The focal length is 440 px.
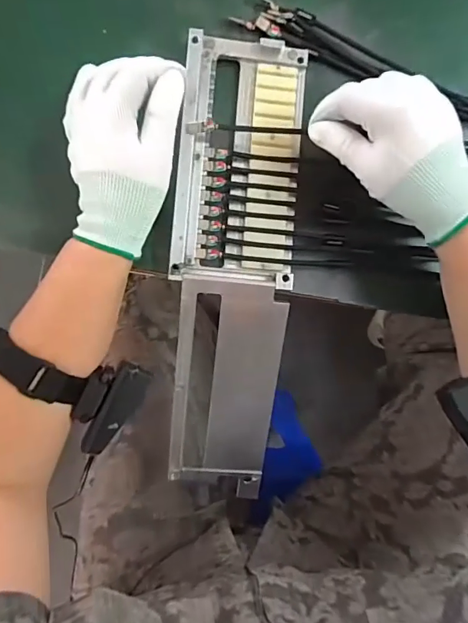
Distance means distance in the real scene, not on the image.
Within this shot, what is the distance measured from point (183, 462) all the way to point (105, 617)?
0.169 meters

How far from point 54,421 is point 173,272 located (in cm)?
14.3

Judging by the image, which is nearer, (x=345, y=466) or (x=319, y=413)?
(x=345, y=466)

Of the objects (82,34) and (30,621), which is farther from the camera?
(82,34)

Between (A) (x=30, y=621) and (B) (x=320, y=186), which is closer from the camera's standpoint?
(A) (x=30, y=621)

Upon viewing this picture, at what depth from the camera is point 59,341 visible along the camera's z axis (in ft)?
1.009

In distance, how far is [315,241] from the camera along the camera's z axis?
36.6 centimetres

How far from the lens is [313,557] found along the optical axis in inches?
17.34

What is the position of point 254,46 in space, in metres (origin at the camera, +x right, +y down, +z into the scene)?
(0.017, -0.219, 0.366)

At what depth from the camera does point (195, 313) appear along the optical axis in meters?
0.358

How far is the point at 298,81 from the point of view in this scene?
0.369 m

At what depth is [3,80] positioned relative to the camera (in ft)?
1.156

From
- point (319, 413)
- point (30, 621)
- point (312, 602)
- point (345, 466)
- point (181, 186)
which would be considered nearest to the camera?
point (30, 621)

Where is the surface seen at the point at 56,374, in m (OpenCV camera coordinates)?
(-0.124, 0.044, 0.310)

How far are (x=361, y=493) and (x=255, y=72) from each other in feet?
1.357

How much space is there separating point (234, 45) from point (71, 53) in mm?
133

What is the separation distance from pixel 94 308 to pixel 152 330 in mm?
202

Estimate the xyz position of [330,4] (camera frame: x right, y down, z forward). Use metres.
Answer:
(0.083, -0.262, 0.378)

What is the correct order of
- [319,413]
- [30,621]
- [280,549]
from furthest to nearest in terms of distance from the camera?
1. [319,413]
2. [280,549]
3. [30,621]

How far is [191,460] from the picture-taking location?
414mm

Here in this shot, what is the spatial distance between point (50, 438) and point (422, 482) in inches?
13.05

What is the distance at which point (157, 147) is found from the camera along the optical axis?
0.310 m

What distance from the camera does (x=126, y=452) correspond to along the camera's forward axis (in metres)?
0.495
